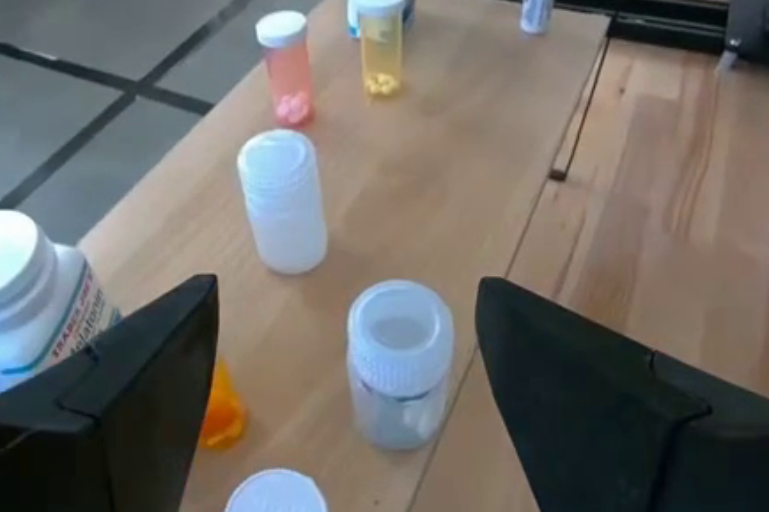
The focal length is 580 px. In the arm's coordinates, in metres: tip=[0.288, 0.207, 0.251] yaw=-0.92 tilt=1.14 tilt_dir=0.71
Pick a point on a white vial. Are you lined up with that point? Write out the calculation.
White vial: at (280, 201)
Going straight down, the gripper lands at: (383, 510)
Gap right in the picture ≈ -0.031 m
Gap up in the picture ≈ 0.101 m
Picture right, in the arm's axes = (cos(yaw), sin(yaw)) = (cos(-0.92), sin(-0.92)) = (0.606, -0.796)
Picture up, in the arm's axes = (-sin(yaw), cos(yaw)) = (0.796, 0.606)
Move = gap right × picture right + gap up × picture up = -0.031 × (0.606, -0.796) + 0.101 × (0.796, 0.606) = (0.062, 0.086) m
New position = tip + move = (0.288, 0.207) + (0.062, 0.086) = (0.350, 0.293) m
Distance to move = √(0.062² + 0.086²) = 0.106 m
Lined up (within 0.02 m)? 0.106 ≥ 0.02, so no
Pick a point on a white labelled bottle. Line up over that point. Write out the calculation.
White labelled bottle: at (2, 298)
Going straight down, the gripper lands at: (383, 510)
Gap right in the picture ≈ -0.109 m
Gap up in the picture ≈ 0.039 m
Picture right, in the arm's axes = (cos(yaw), sin(yaw)) = (cos(-0.92), sin(-0.92)) = (0.606, -0.796)
Picture up, in the arm's axes = (-sin(yaw), cos(yaw)) = (0.796, 0.606)
Move = gap right × picture right + gap up × picture up = -0.109 × (0.606, -0.796) + 0.039 × (0.796, 0.606) = (-0.035, 0.110) m
New position = tip + move = (0.288, 0.207) + (-0.035, 0.110) = (0.253, 0.317) m
Distance to move = √((-0.035)² + 0.110²) = 0.115 m
Already lined up (within 0.02 m)? 0.115 ≥ 0.02, so no
